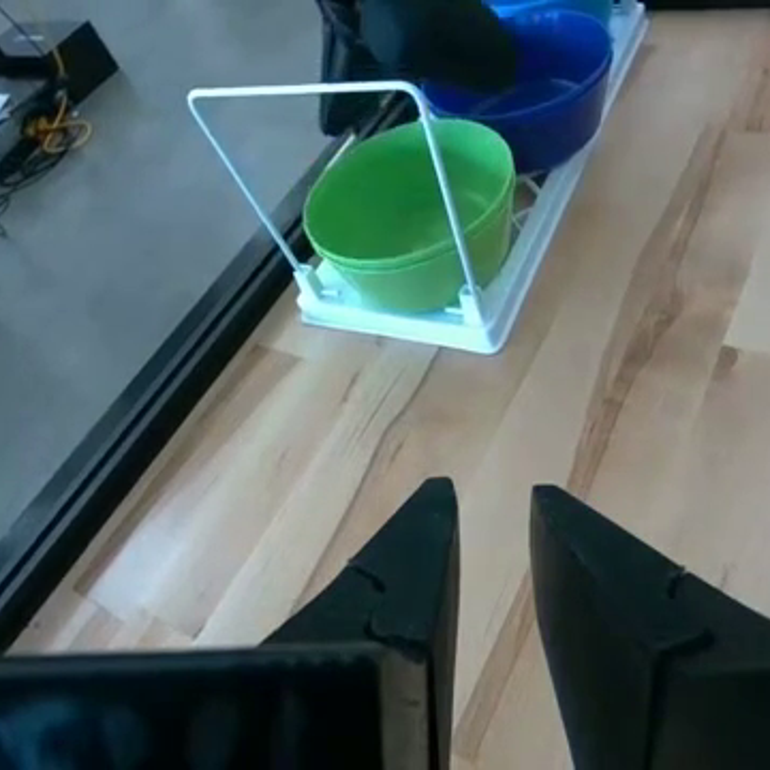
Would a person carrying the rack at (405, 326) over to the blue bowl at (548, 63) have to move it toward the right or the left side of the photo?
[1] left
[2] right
2
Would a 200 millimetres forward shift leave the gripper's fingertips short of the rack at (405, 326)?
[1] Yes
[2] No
1
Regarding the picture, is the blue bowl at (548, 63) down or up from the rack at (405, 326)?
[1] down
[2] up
2
